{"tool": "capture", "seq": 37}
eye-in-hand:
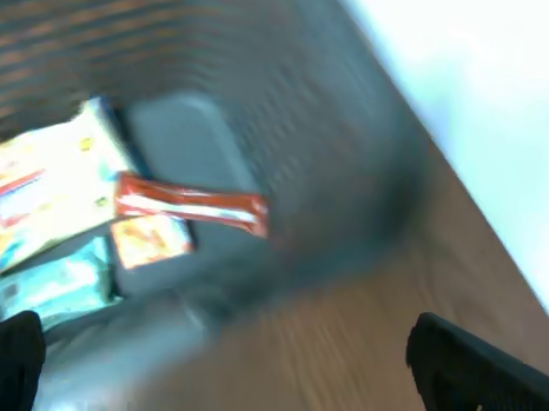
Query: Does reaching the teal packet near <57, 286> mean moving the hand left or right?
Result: Left
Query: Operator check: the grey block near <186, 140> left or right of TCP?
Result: Left
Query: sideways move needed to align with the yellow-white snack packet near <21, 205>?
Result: Left 21.0cm
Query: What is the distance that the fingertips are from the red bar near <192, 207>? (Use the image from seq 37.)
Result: Approx. 34.5cm
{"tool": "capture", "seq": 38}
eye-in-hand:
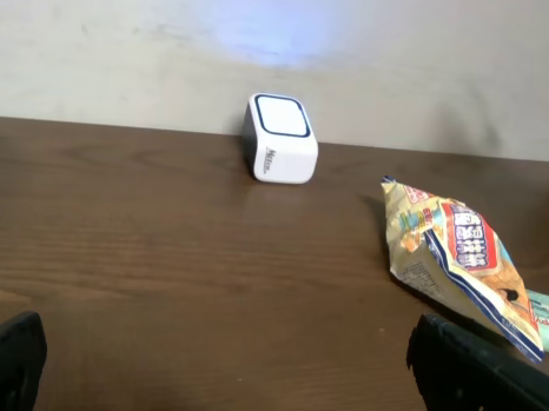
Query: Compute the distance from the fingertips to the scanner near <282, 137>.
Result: Approx. 43.1cm
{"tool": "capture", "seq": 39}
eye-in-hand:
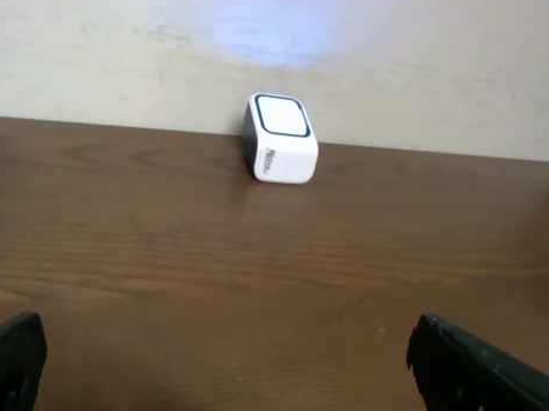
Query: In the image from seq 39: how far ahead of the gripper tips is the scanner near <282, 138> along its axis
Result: Approx. 41.4cm
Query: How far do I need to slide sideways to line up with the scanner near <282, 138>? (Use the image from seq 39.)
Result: Right 7.3cm
